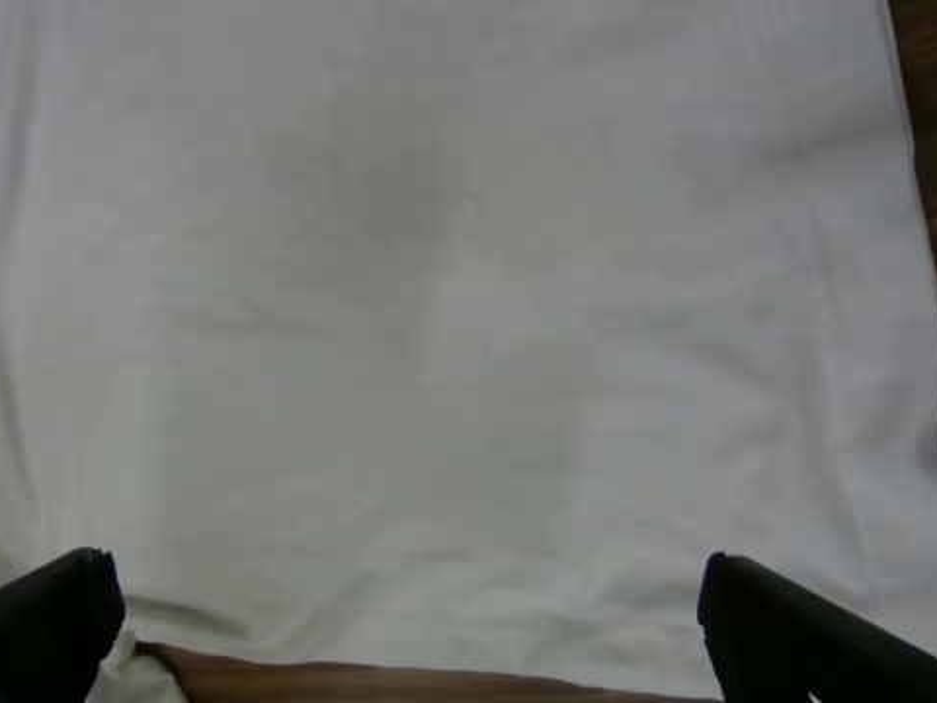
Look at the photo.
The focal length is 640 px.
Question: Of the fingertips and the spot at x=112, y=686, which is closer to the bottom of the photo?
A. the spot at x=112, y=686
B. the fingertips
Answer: A

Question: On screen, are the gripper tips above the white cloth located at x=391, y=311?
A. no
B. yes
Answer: A

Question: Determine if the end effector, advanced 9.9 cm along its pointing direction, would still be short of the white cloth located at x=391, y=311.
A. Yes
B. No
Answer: A

